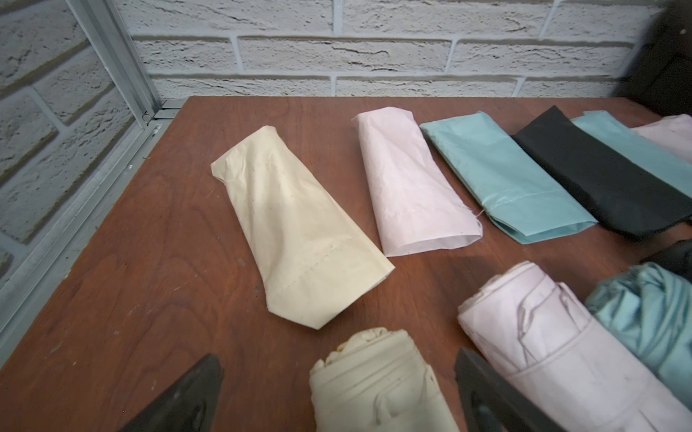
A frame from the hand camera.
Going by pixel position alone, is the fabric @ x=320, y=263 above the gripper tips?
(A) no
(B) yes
B
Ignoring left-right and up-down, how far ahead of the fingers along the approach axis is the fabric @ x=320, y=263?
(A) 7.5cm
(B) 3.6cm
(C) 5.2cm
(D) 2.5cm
A
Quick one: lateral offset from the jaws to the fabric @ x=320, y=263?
Left 1.4cm.
